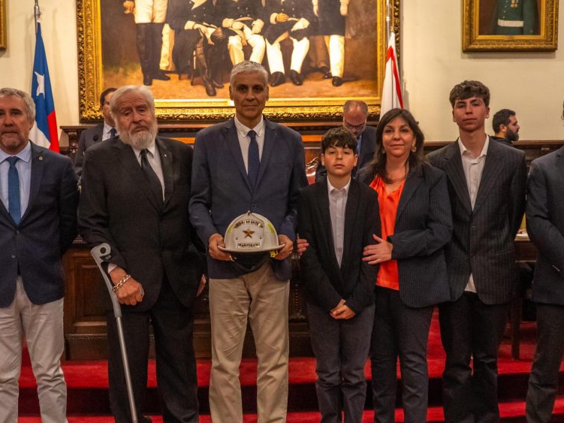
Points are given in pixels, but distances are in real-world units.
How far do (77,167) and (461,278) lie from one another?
294 cm

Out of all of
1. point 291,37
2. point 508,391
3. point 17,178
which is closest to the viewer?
point 17,178

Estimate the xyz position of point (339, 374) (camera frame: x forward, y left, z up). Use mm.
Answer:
(3154, -273, -779)

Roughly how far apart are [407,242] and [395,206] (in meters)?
0.21

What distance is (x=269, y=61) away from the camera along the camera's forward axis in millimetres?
6840

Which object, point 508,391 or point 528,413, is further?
point 508,391

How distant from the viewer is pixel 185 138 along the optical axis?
686 cm

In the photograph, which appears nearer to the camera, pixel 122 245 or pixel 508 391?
pixel 122 245

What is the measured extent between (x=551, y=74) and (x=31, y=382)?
5812 mm

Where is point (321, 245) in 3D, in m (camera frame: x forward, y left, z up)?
(3.12, -0.19, -0.16)

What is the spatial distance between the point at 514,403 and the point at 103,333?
2666 millimetres

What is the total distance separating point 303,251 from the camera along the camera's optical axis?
3.12 meters

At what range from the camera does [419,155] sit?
3.25 meters

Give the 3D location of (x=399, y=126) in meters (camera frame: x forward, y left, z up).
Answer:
(3.18, -0.56, 0.41)

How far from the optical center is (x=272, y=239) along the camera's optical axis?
9.42 ft

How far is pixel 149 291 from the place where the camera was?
315 cm

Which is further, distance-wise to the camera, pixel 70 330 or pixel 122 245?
pixel 70 330

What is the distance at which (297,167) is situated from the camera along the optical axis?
322 cm

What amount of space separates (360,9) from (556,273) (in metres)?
4.42

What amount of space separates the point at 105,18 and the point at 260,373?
4856mm

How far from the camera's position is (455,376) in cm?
328

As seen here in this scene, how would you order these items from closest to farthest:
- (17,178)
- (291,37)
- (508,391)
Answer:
1. (17,178)
2. (508,391)
3. (291,37)

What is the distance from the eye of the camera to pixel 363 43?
688 centimetres
